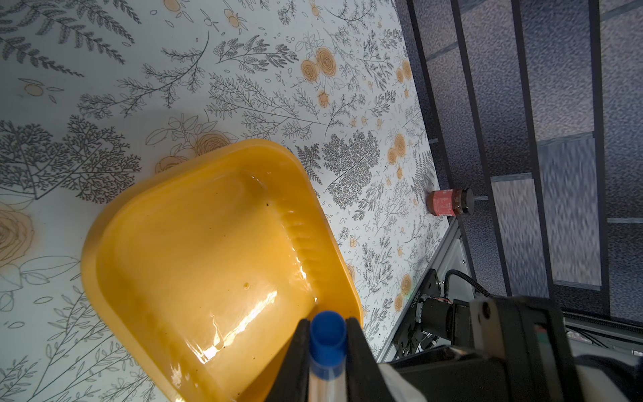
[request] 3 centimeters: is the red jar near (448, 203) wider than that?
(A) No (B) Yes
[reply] (B)
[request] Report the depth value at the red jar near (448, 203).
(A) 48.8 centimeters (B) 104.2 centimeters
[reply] (A)
